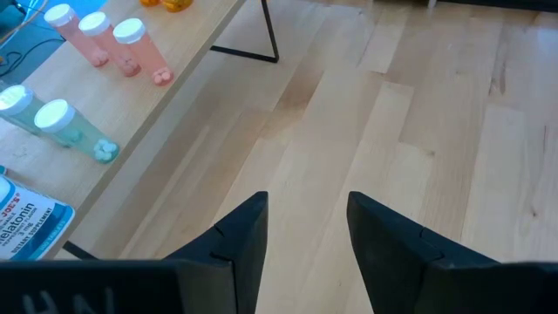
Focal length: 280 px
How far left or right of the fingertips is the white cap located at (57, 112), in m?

Estimate: 0.178 metres left.

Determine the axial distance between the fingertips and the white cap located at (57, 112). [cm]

11.0 centimetres along the approach axis.

